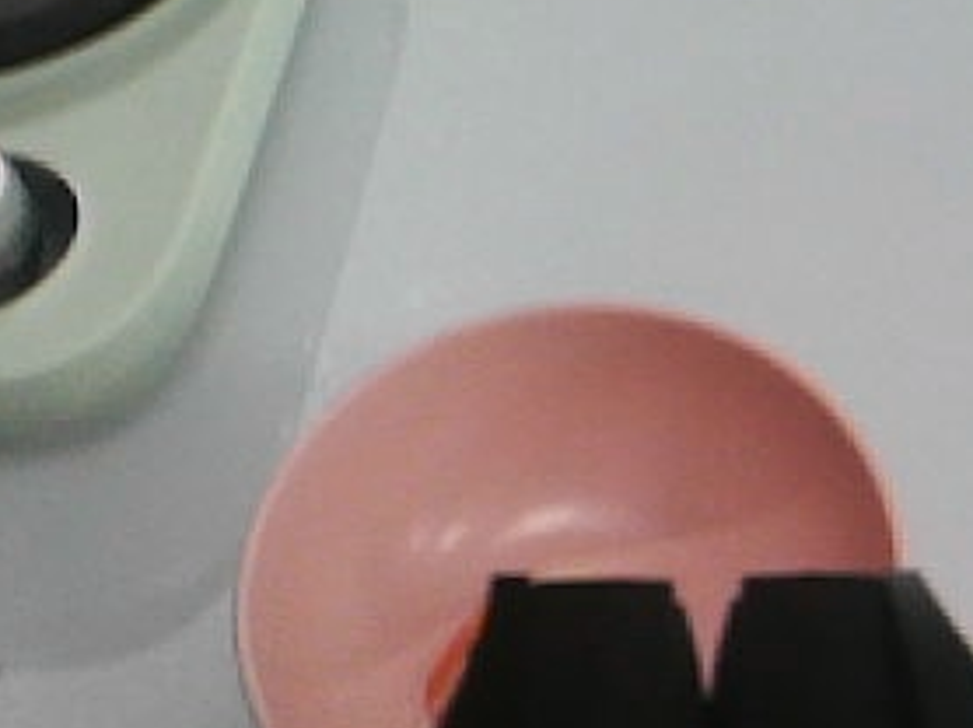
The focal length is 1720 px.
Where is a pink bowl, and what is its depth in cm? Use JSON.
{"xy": [589, 439], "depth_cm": 40.0}
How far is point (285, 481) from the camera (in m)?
0.360
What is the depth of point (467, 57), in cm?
52.5
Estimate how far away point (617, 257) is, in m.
0.475
